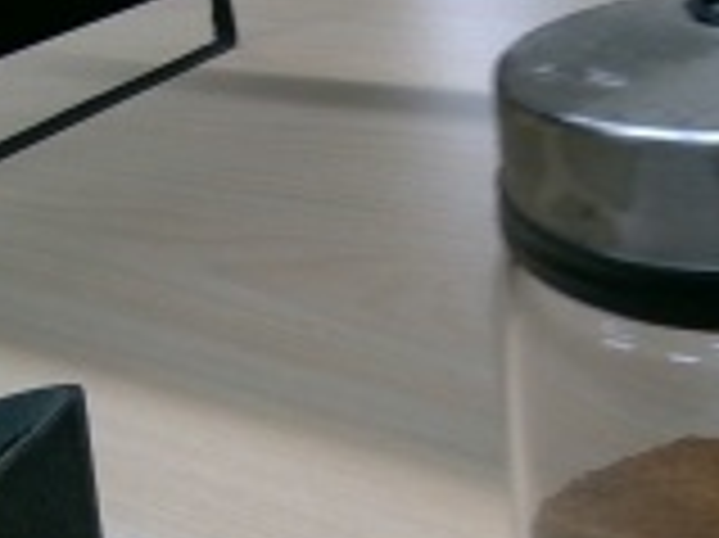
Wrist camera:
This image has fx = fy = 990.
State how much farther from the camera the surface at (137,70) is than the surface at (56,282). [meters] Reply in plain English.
Subtracting the depth of the surface at (56,282) from that of the surface at (137,70) gives 0.198 metres.

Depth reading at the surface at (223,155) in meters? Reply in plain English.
The camera sees the surface at (223,155) at a depth of 0.402 metres.

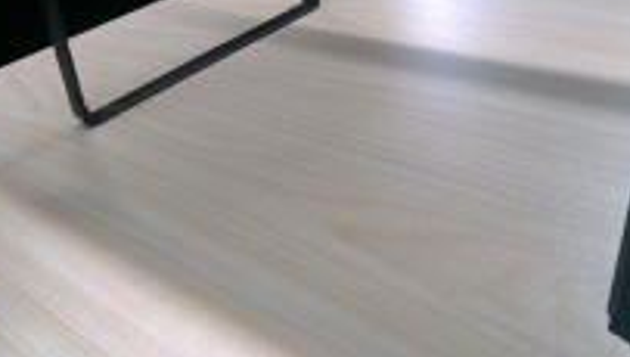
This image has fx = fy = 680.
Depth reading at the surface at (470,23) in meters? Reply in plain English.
The camera sees the surface at (470,23) at a depth of 0.419 metres.

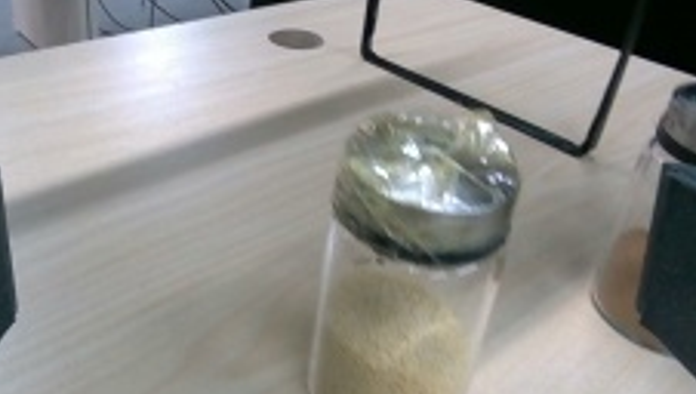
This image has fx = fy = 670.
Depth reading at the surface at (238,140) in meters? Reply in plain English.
The camera sees the surface at (238,140) at a depth of 0.422 metres.

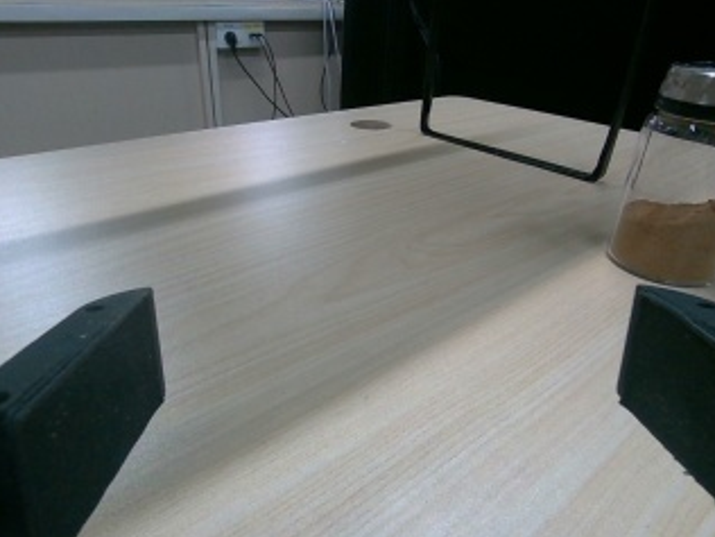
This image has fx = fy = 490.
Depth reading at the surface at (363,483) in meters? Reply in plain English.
The camera sees the surface at (363,483) at a depth of 0.152 metres.

